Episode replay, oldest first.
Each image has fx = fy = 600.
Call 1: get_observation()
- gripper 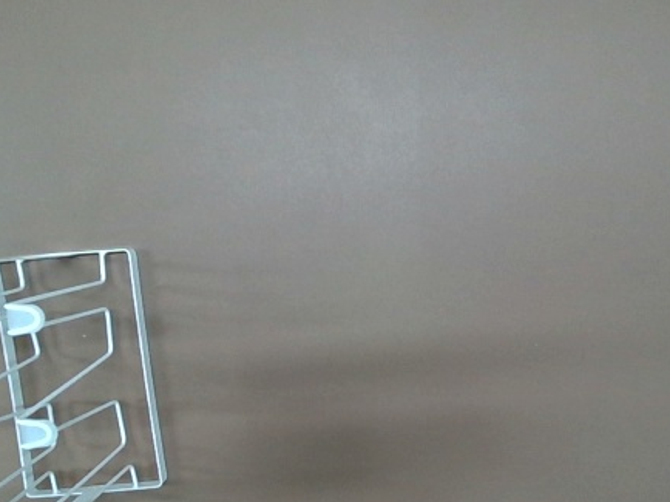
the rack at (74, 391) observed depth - 22.4 in
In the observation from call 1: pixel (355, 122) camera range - 21.2 in
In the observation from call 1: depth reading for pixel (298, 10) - 21.2 in
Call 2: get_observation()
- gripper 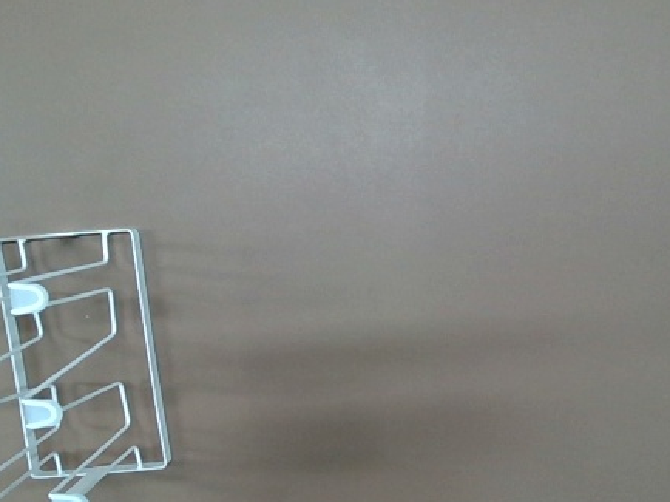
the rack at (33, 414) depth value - 16.2 in
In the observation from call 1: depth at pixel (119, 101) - 21.8 in
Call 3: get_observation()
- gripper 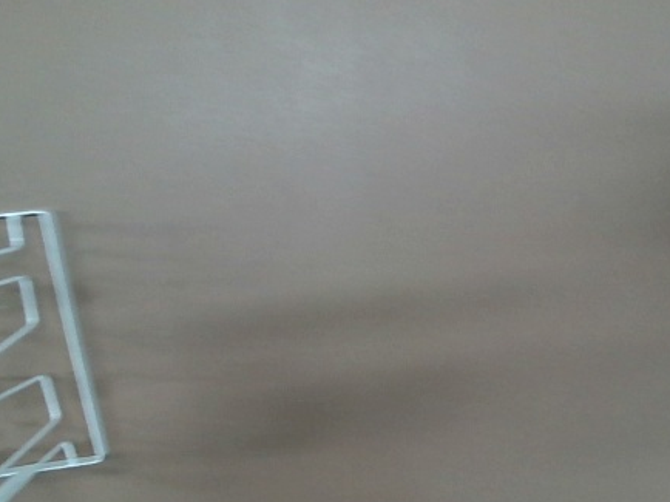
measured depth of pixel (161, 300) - 20.8 in
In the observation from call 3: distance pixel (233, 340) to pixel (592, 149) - 13.9 in
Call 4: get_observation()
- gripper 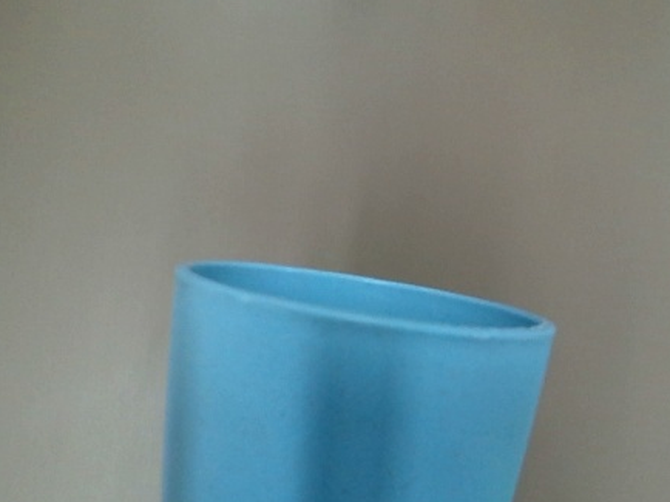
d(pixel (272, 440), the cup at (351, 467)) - 0.5 in
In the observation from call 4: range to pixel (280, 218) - 18.8 in
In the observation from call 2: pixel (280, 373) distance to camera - 21.9 in
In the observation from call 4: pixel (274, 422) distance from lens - 3.8 in
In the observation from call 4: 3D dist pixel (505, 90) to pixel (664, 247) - 7.8 in
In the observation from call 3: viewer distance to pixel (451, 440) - 21.5 in
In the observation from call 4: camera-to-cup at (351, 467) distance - 3.8 in
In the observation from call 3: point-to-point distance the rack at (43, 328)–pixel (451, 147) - 15.2 in
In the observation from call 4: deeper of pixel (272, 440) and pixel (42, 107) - Pixel (42, 107)
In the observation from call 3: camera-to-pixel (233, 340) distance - 21.0 in
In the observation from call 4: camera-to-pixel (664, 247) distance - 20.2 in
